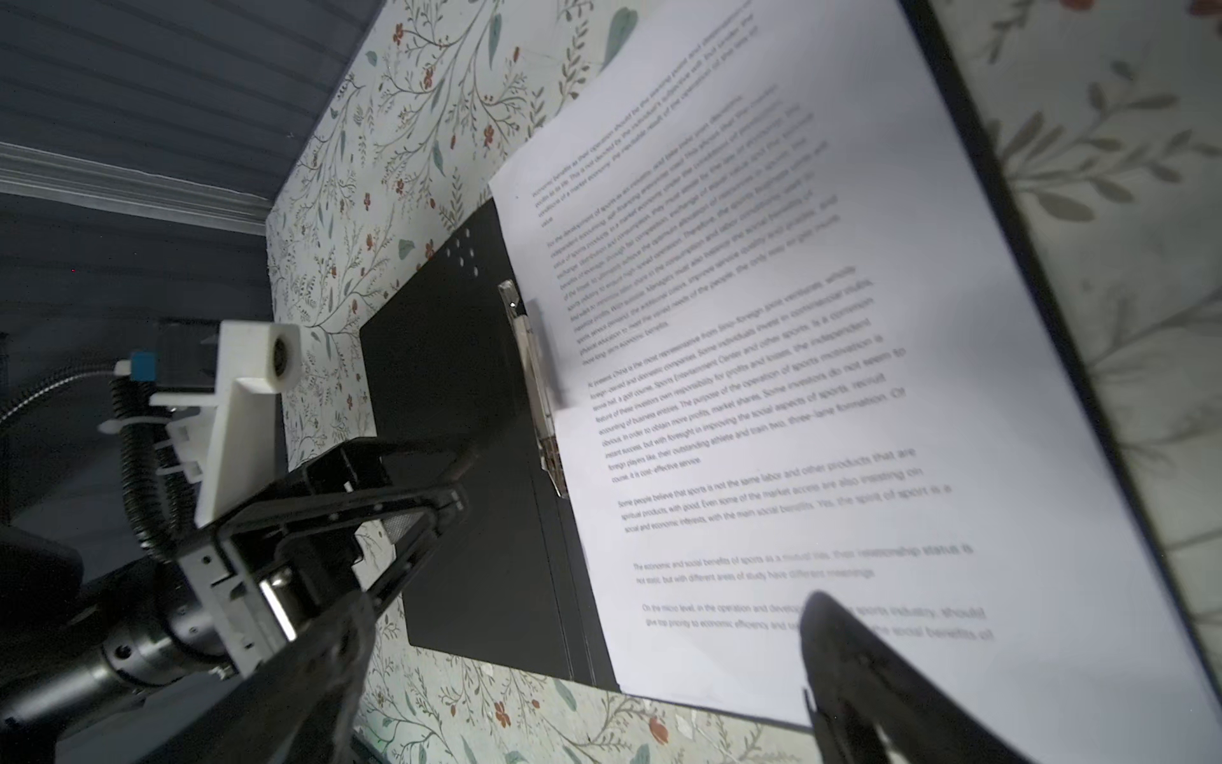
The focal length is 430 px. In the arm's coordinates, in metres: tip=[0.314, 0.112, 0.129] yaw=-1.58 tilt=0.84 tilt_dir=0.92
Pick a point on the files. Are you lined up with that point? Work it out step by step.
Files: at (826, 330)
Spot straight below the gripper: (771, 495)
Gap right in the picture ≈ 0.021 m
Gap up in the picture ≈ 0.065 m
Picture right, in the arm's axes = (cos(yaw), sin(yaw)) = (cos(-1.58), sin(-1.58)) = (-0.009, -1.000)
Picture up, in the arm's axes = (-sin(yaw), cos(yaw)) = (1.000, -0.009)
Move = gap right · picture right + gap up · picture up = 0.021 · (-0.009, -1.000) + 0.065 · (1.000, -0.009) = (0.065, -0.022) m
New position = tip + move = (0.314, 0.112) + (0.065, -0.022) = (0.379, 0.090) m
Length of the move = √(0.065² + (-0.022)²) = 0.069 m
Lined up (within 0.02 m)? 0.069 ≥ 0.02, so no
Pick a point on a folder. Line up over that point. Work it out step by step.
Folder: at (463, 371)
Spot straight below the gripper: (771, 495)
Gap right in the picture ≈ -0.233 m
Gap up in the picture ≈ 0.050 m
Picture right, in the arm's axes = (cos(yaw), sin(yaw)) = (cos(-1.58), sin(-1.58)) = (-0.009, -1.000)
Picture up, in the arm's axes = (-sin(yaw), cos(yaw)) = (1.000, -0.009)
Move = gap right · picture right + gap up · picture up = -0.233 · (-0.009, -1.000) + 0.050 · (1.000, -0.009) = (0.052, 0.233) m
New position = tip + move = (0.314, 0.112) + (0.052, 0.233) = (0.366, 0.345) m
Length of the move = √(0.052² + 0.233²) = 0.239 m
Lined up before the move (within 0.02 m)? 0.239 ≥ 0.02, so no
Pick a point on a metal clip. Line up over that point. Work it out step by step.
Metal clip: at (540, 397)
Spot straight below the gripper: (771, 495)
Gap right in the picture ≈ -0.147 m
Gap up in the picture ≈ 0.034 m
Picture right, in the arm's axes = (cos(yaw), sin(yaw)) = (cos(-1.58), sin(-1.58)) = (-0.009, -1.000)
Picture up, in the arm's axes = (-sin(yaw), cos(yaw)) = (1.000, -0.009)
Move = gap right · picture right + gap up · picture up = -0.147 · (-0.009, -1.000) + 0.034 · (1.000, -0.009) = (0.035, 0.147) m
New position = tip + move = (0.314, 0.112) + (0.035, 0.147) = (0.349, 0.259) m
Length of the move = √(0.035² + 0.147²) = 0.151 m
Lined up before the move (within 0.02 m)? 0.151 ≥ 0.02, so no
